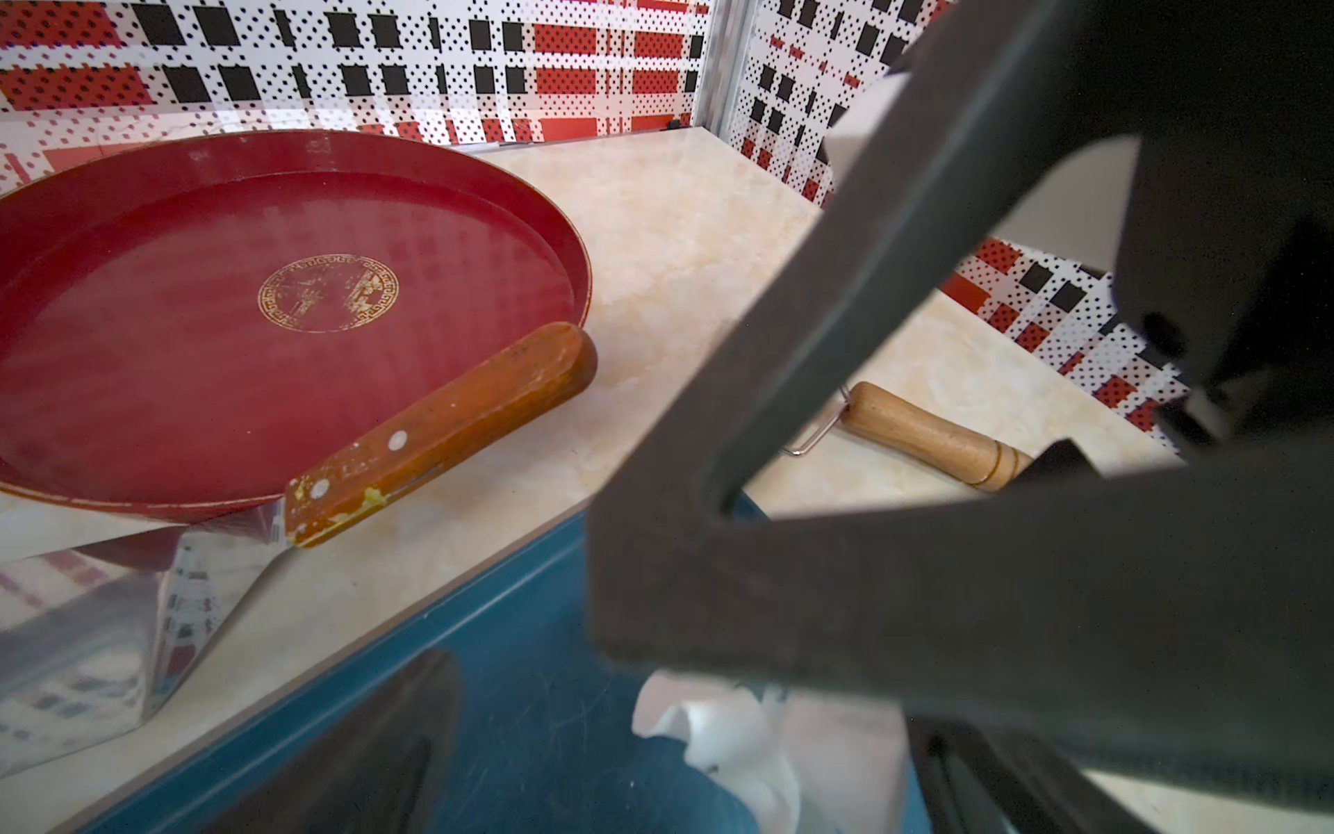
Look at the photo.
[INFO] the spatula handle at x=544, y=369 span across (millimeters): 24
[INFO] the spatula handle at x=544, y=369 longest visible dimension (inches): 4
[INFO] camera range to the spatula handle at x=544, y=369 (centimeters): 15
